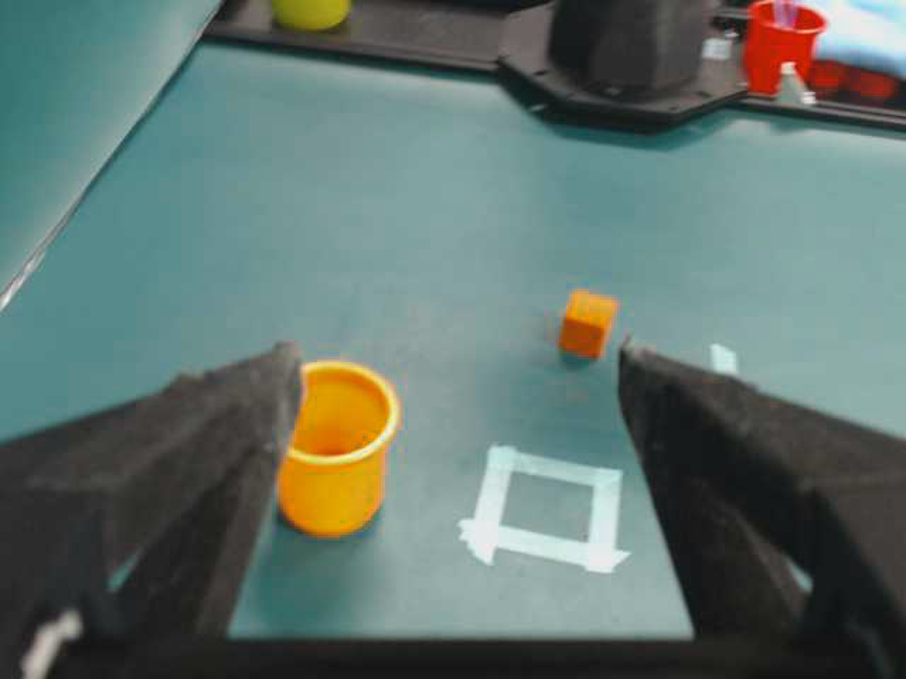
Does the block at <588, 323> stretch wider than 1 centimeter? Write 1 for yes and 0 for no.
1

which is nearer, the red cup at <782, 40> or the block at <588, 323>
the block

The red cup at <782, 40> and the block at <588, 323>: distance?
41.6 centimeters

